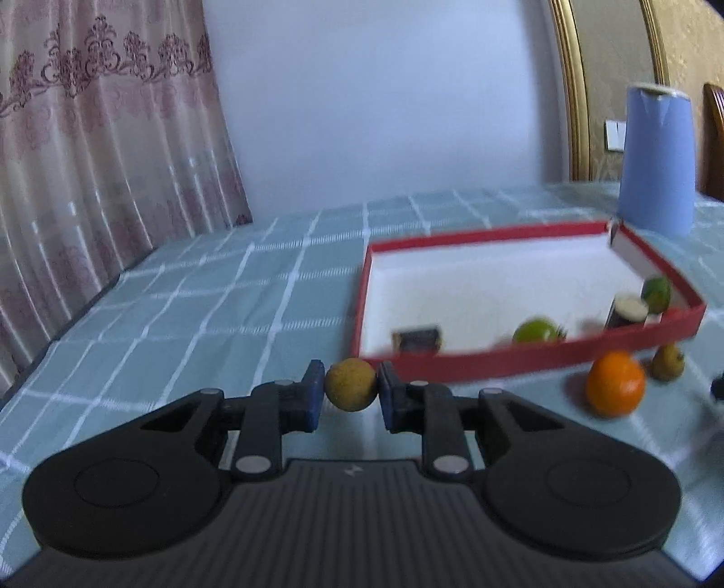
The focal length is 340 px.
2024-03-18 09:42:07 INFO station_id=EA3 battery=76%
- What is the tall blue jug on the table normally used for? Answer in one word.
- Pouring
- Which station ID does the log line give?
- EA3
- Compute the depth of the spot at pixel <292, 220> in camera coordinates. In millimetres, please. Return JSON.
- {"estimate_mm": 632}
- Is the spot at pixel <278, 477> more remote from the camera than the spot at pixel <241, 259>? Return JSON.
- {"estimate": false}
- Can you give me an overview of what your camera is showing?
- My black gripper is holding a small yellow-brown round item above a table with a blue-grey cloth crossed by white lines. Ahead is a white tray with a red rim holding a few small items, with an orange fruit and another small round item beside it. A tall blue jug stands at the right, and a patterned curtain hangs at the left.
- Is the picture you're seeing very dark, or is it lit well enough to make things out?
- Lit well enough
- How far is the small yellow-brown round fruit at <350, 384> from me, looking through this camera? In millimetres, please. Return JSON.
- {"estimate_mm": 132}
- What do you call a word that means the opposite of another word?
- An antonym
